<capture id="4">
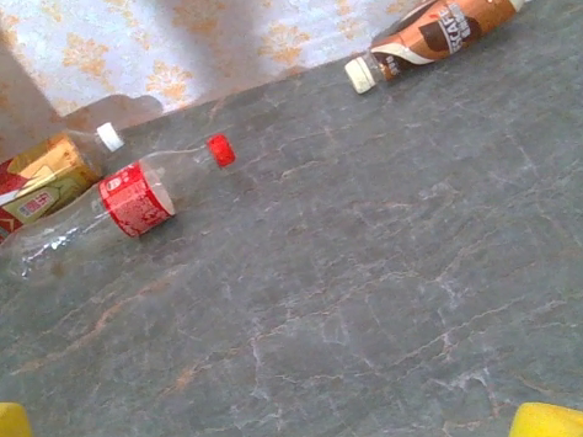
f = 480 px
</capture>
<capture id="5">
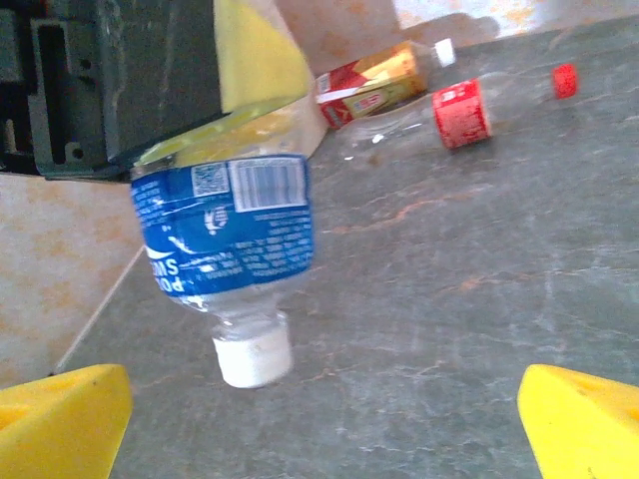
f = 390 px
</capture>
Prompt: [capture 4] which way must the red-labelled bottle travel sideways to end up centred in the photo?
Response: right

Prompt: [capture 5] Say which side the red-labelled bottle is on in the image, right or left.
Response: right

